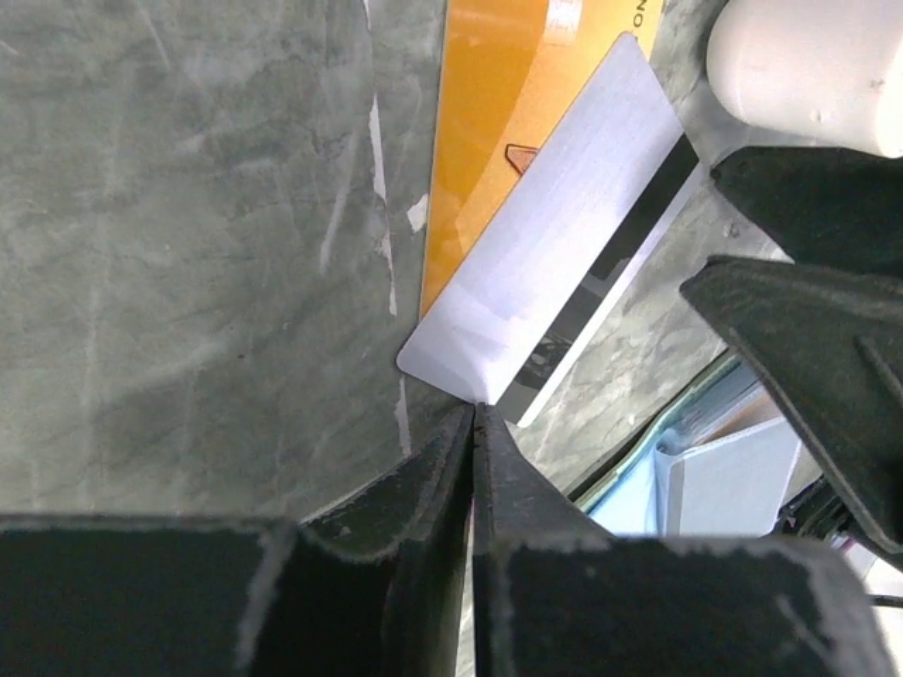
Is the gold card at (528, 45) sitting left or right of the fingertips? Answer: right
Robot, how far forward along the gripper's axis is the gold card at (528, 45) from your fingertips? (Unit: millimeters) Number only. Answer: 34
